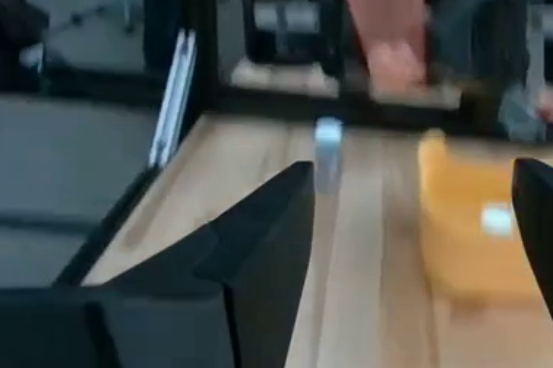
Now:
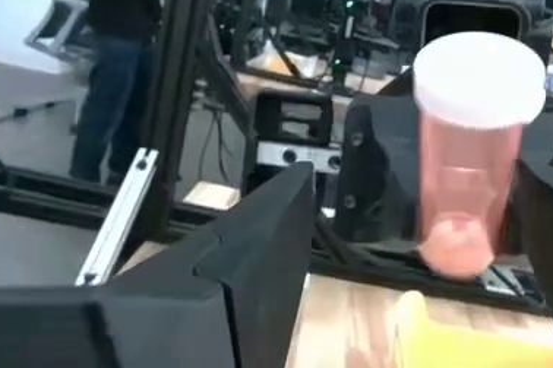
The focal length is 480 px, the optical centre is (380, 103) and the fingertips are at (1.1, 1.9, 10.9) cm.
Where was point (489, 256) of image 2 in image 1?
[420, 69]
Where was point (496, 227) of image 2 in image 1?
[420, 44]
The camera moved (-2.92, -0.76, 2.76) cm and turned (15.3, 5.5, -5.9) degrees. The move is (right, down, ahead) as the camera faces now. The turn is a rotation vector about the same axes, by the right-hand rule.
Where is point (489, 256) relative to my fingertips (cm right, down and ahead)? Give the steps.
In image 1: (420, 69)
Lens distortion: small
Without the rotation = (420, 69) rotated by (-15.3, -5.5, 5.9) degrees = (371, 200)
Disparity in x = 371 - 489 = -118 px
Pixels from centre = 371 - 380 = -9 px
Depth = (focal length * move right - pixels from centre * move ahead) / disparity = (480 * (-2.92) - (-9) * 2.76) / (-118) = (-1401.6 - (-24.84)) / (-118) = -1376.76 / (-118) = 11.7 cm
Right of the camera = (x - centre x) * depth / focal length = (489 - 380) * 11.7 / 480 = 2.7 cm
Down from the camera = (y - centre y) * depth / focal length = (256 - 103) * 11.7 / 480 = 3.7 cm
From the fingertips = (right, down, depth) - fingertips = (2.7, 3.7, 11.7) - (1.1, 1.9, 10.9) = (1.6, 1.8, 0.8) cm
Between the fingers? no
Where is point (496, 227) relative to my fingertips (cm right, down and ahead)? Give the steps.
In image 1: (420, 44)
Lens distortion: small
Without the rotation = (420, 44) rotated by (-15.3, -5.5, 5.9) degrees = (373, 175)
Disparity in x = 373 - 496 = -123 px
Pixels from centre = 373 - 380 = -7 px
Depth = (focal length * move right - pixels from centre * move ahead) / disparity = (480 * (-2.92) - (-7) * 2.76) / (-123) = (-1401.6 - (-19.32)) / (-123) = -1382.28 / (-123) = 11.2 cm
Right of the camera = (x - centre x) * depth / focal length = (496 - 380) * 11.2 / 480 = 2.7 cm
Down from the camera = (y - centre y) * depth / focal length = (227 - 103) * 11.2 / 480 = 2.9 cm
From the fingertips = (right, down, depth) - fingertips = (2.7, 2.9, 11.2) - (1.1, 1.9, 10.9) = (1.6, 1.0, 0.3) cm
Between the fingers? maybe
